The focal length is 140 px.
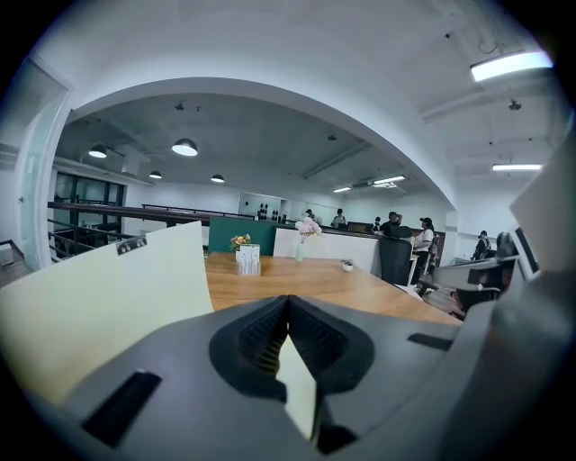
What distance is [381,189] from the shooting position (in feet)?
16.066

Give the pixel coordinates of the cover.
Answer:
[109,298]

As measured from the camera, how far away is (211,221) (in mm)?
830

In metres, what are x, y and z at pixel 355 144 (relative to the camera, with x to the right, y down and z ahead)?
(1.912, -2.403, 3.206)

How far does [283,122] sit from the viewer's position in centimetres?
281.7

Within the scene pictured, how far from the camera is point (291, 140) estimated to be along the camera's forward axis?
359.0 centimetres

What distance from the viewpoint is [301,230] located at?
0.728m

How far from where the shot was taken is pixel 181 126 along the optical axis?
2657mm

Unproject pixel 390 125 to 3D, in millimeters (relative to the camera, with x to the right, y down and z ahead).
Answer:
(1318, -1335, 1220)

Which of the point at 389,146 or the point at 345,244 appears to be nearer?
the point at 345,244

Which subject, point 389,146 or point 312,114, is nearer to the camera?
point 312,114

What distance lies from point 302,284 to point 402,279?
1329 millimetres

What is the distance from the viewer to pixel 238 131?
126.71 inches

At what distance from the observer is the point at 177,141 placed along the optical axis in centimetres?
183.0

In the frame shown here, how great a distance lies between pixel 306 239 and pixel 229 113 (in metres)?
3.588

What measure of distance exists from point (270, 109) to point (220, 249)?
319.8 centimetres

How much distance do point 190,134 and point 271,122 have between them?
2611mm

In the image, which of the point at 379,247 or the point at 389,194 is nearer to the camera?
the point at 379,247
